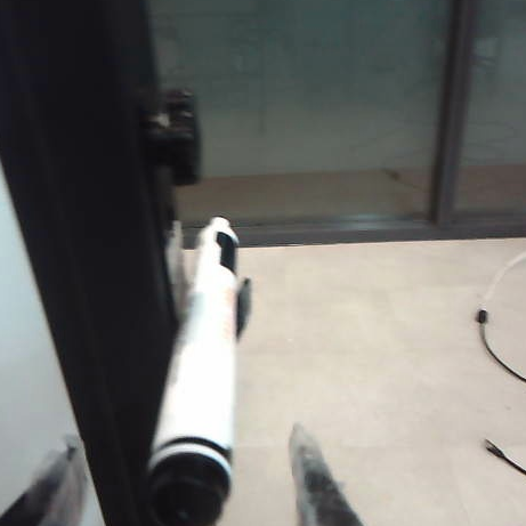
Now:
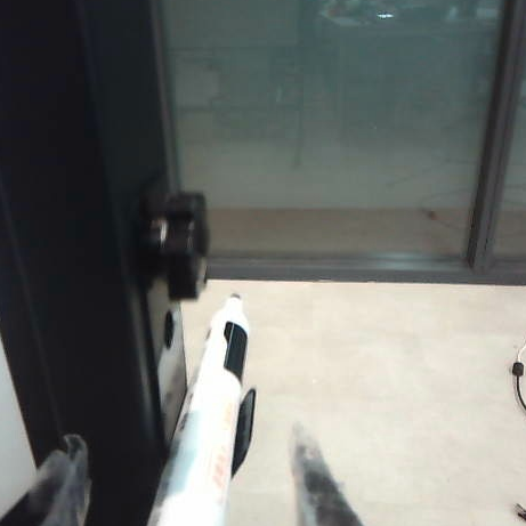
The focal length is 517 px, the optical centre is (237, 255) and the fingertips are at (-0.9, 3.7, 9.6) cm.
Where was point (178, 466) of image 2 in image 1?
[189, 330]
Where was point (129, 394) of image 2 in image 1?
[144, 266]
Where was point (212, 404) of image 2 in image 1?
[213, 289]
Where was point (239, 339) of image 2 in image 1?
[230, 247]
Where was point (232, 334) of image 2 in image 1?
[223, 241]
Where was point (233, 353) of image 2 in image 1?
[227, 256]
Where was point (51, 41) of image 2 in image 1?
out of view
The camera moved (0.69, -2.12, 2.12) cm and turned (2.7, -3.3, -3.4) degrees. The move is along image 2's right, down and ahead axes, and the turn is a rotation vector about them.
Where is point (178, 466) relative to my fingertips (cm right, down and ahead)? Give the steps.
Match in image 1: (189, 330)
Lens distortion: small
With the camera's turn undone = (189, 330) rotated by (-2.7, 3.3, 3.4) degrees = (214, 353)
Parallax in y = 353 − 466 = -113 px
Pixels from centre = 353 − 255 = 98 px
Depth = (focal length × move down − pixels from centre × move ahead) ÷ parallax = (517 × (-2.12) − 98 × 2.12) ÷ (-113) = (-1096.04 − 207.76) ÷ (-113) = -1303.8 ÷ (-113) = 11.5 cm
Right of the camera = (x − centre x) × depth ÷ focal length = (178 − 237) × 11.5 ÷ 517 = -1.3 cm
Down from the camera = (y − centre y) × depth ÷ focal length = (466 − 255) × 11.5 ÷ 517 = 4.7 cm
Offset = (right, down, depth) − fingertips = (-1.3, 4.7, 11.5) − (-0.9, 3.7, 9.6) = (-0.4, 1.0, 1.9) cm
If I closed now, would that point be between the fingertips? no
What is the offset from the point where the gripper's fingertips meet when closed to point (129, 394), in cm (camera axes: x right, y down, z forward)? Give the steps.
Match in image 1: (144, 266)
Lens distortion: small
With the camera's turn undone = (144, 266) rotated by (-2.7, 3.3, 3.4) degrees = (173, 286)
Parallax in y = 286 − 394 = -108 px
Pixels from centre = 286 − 255 = 31 px
Depth = (focal length × move down − pixels from centre × move ahead) ÷ parallax = (517 × (-2.12) − 31 × 2.12) ÷ (-108) = (-1096.04 − 65.72) ÷ (-108) = -1161.76 ÷ (-108) = 10.8 cm
Right of the camera = (x − centre x) × depth ÷ focal length = (129 − 237) × 10.8 ÷ 517 = -2.3 cm
Down from the camera = (y − centre y) × depth ÷ focal length = (394 − 255) × 10.8 ÷ 517 = 2.9 cm
Offset = (right, down, depth) − fingertips = (-2.3, 2.9, 10.8) − (-0.9, 3.7, 9.6) = (-1.4, -0.8, 1.2) cm
If I closed now, would that point be between the fingertips? maybe
